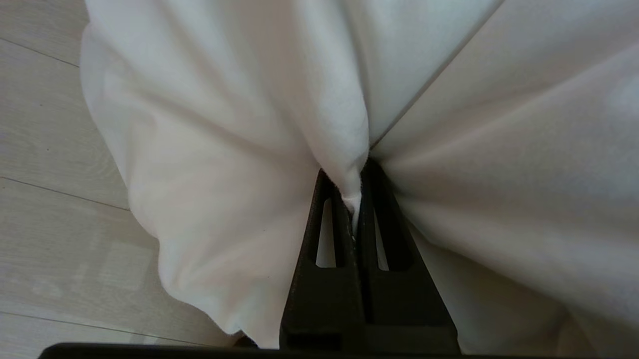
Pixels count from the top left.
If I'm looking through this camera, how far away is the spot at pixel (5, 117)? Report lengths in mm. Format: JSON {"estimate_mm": 476}
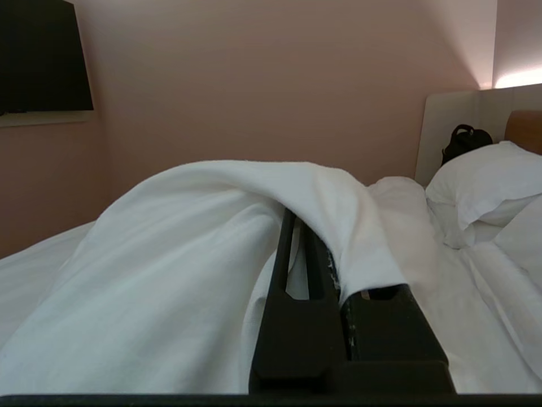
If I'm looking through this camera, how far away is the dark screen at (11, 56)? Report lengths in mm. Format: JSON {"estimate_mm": 2213}
